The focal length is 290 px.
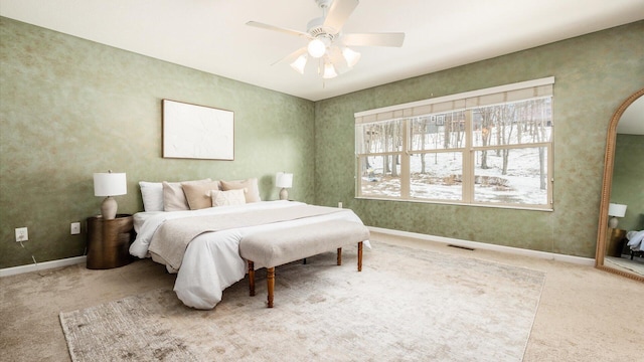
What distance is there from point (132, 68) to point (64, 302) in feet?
8.97

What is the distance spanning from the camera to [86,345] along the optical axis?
66.4 inches

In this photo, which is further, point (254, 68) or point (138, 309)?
point (254, 68)

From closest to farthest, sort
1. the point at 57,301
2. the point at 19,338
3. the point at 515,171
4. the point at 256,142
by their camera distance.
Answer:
the point at 19,338
the point at 57,301
the point at 515,171
the point at 256,142

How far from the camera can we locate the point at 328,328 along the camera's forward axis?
1.89 meters

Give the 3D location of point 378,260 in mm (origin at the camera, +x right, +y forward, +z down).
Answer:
(640, 3314, 900)

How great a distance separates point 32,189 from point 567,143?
5.77m

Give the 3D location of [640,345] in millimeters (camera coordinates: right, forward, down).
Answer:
(1864, 1724, 963)

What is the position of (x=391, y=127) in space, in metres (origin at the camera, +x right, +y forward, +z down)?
(1.16, 4.90, -0.90)

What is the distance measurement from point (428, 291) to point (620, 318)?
49.3 inches

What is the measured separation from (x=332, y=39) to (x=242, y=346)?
228cm

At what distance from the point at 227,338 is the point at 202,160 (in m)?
3.10

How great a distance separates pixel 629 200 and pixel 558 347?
2.17m

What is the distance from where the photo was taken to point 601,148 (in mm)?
3131

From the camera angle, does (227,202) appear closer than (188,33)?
No

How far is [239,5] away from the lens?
261 centimetres

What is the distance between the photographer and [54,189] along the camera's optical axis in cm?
313

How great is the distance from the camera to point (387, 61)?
12.9 feet

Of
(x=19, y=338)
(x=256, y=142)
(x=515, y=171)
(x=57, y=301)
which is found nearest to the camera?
(x=19, y=338)

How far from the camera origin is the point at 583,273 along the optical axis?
2.95 metres

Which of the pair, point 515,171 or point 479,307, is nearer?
point 479,307

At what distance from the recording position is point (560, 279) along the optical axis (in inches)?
110

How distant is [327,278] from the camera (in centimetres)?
278
